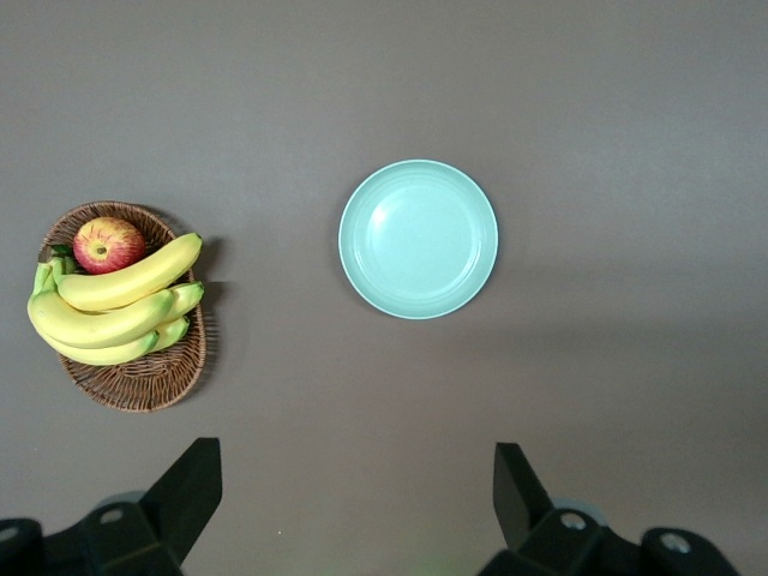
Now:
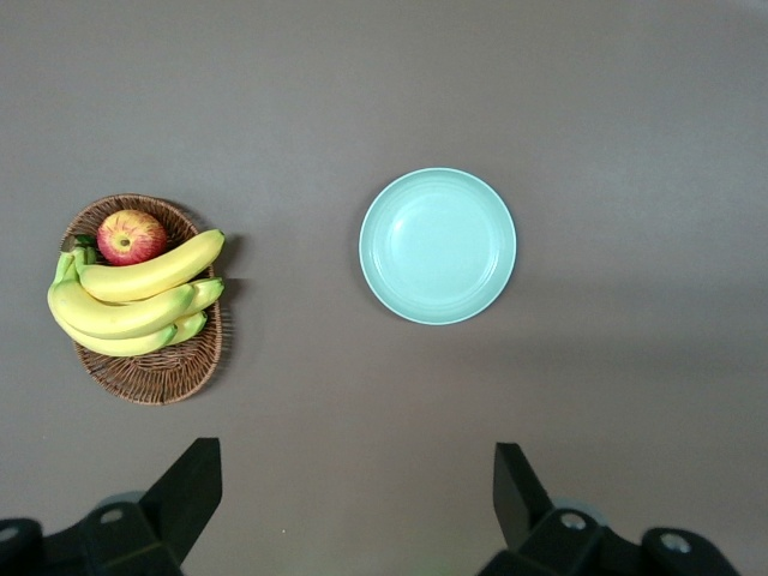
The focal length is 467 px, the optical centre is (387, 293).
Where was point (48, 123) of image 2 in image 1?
[19, 132]
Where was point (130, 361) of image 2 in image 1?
[116, 369]
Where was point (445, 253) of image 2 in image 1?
[427, 246]
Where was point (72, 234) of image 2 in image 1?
[49, 244]
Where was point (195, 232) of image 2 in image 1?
[172, 236]
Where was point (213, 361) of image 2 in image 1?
[198, 366]
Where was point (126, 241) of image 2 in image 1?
[102, 249]
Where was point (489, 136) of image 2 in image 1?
[465, 124]
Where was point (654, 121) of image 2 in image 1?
[634, 101]
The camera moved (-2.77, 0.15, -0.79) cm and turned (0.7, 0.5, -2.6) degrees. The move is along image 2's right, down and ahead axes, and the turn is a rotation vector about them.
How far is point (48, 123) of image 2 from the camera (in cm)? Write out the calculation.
Match in image 1: (19, 132)
Lens distortion: small
With the camera's turn undone = (19, 132) rotated by (-0.7, -0.5, 2.6) degrees = (22, 121)
Disparity in x = 22 - 48 = -26 px
Pixels from centre = 22 - 387 = -365 px
Depth = (focal length × move right - pixels from centre × move ahead) / disparity = (467 × (-2.77) - (-365) × (-0.79)) / (-26) = (-1293.59 - 288.35) / (-26) = -1581.94 / (-26) = 60.8 cm
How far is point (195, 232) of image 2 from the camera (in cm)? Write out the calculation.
Match in image 1: (172, 236)
Lens distortion: small
With the camera's turn undone = (172, 236) rotated by (-0.7, -0.5, 2.6) degrees = (170, 232)
Disparity in x = 170 - 195 = -25 px
Pixels from centre = 170 - 387 = -217 px
Depth = (focal length × move right - pixels from centre × move ahead) / disparity = (467 × (-2.77) - (-217) × (-0.79)) / (-25) = (-1293.59 - 171.43) / (-25) = -1465.02 / (-25) = 58.6 cm
